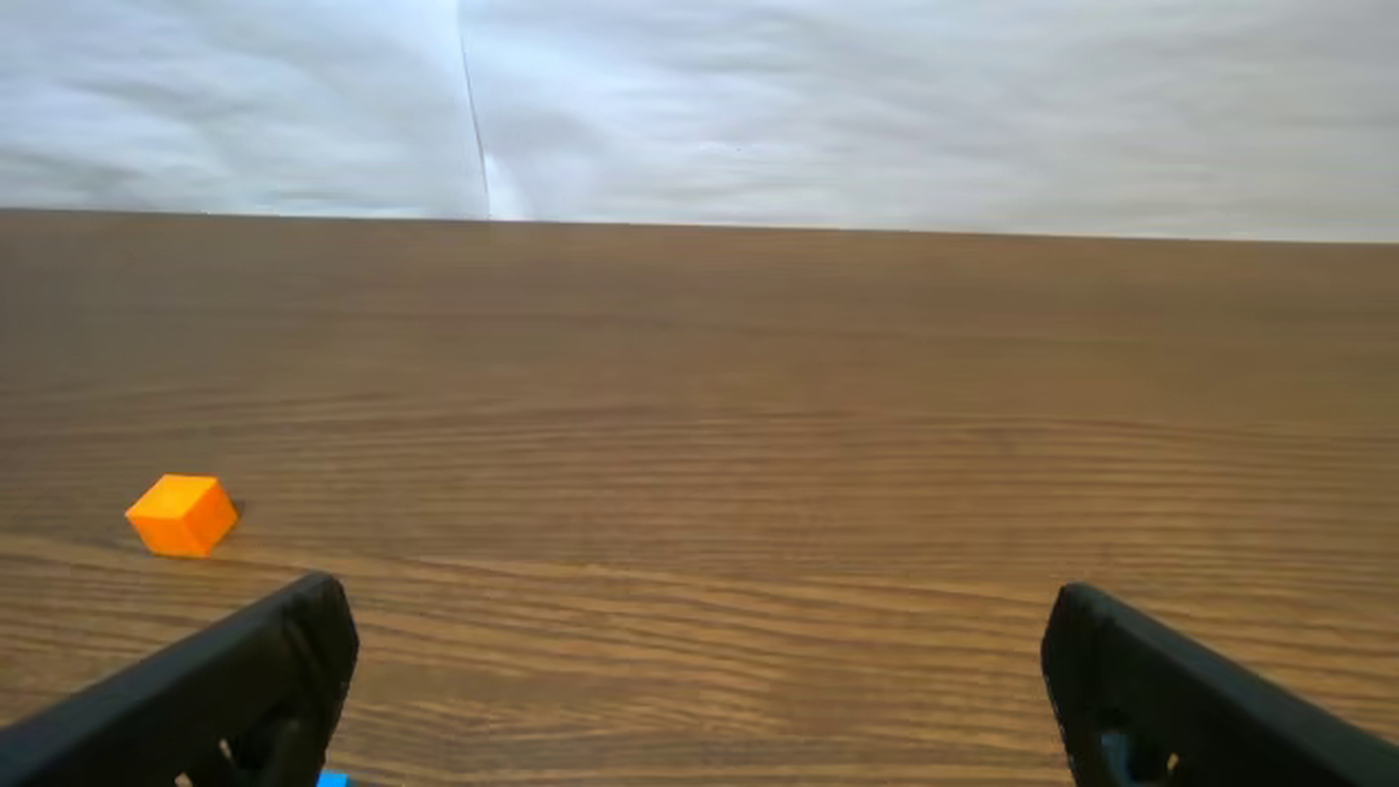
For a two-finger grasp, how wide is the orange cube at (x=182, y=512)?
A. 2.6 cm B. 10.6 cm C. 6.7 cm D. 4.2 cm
D
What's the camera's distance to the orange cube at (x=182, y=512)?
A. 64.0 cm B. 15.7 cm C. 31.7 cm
C
